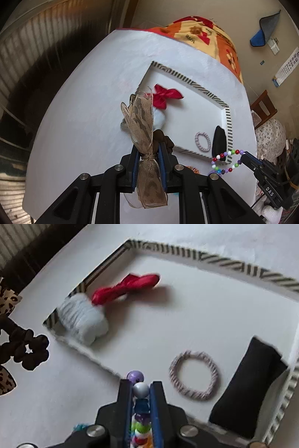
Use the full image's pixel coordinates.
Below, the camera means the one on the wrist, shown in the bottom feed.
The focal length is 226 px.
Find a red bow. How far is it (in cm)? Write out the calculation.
Position in the image: (125, 289)
Endpoints: (90, 298), (158, 274)
Size in pixels = √((158 - 90)² + (298 - 274)²) = 72 px
True size ≈ 10.6 cm
Distance from the camera = focal length · true size / size in pixels = 226 · 10.6 / 72 = 33.3 cm
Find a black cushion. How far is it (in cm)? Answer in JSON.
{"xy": [246, 390], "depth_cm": 19.4}
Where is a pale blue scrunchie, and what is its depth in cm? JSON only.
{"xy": [84, 322], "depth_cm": 29.9}
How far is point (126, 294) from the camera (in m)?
0.362
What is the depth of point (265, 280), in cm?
28.6
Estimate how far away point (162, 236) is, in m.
0.434
